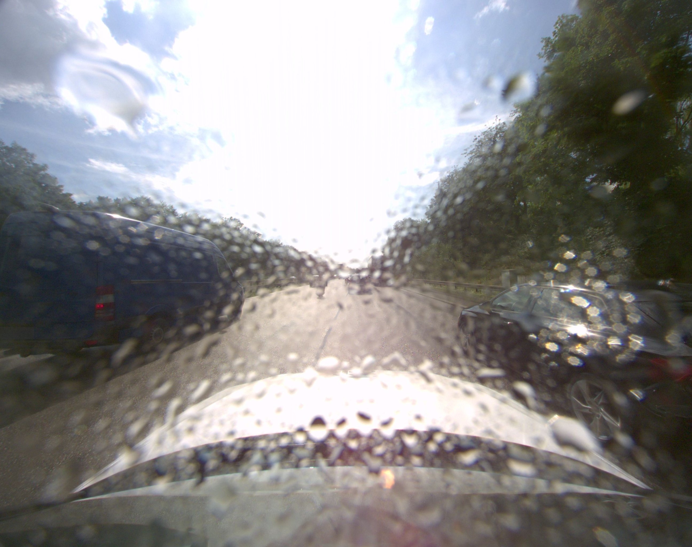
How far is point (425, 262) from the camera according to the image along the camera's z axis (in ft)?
145

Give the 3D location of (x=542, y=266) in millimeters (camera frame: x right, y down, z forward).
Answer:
(12916, -372, 17493)

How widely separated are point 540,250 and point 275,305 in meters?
18.6

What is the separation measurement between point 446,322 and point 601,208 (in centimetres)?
1703

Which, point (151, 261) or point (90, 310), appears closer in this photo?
point (90, 310)

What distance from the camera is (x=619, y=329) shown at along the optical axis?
216 cm

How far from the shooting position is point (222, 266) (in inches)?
313

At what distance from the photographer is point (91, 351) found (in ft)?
12.9

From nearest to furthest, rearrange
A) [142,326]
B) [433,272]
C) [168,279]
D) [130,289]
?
[130,289] < [142,326] < [168,279] < [433,272]

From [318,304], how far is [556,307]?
11.3 m

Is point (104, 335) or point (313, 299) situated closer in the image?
point (104, 335)

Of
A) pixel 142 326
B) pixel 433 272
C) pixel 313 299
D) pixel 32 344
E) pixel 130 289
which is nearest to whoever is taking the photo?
pixel 32 344

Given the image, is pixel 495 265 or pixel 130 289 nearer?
pixel 130 289

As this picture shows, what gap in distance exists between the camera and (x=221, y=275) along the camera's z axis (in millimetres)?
7836

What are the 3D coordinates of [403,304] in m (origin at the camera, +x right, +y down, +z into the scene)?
(2.62, 1.58, 12.88)

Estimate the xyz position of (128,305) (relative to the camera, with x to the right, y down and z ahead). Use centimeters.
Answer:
(-385, 57, 448)

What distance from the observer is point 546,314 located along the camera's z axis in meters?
3.21

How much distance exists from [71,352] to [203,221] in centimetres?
6936

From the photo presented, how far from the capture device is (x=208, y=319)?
7177 millimetres

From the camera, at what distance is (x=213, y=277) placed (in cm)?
731

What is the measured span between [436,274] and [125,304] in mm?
35303

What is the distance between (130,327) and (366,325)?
17.6 feet

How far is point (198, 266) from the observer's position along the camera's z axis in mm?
6676
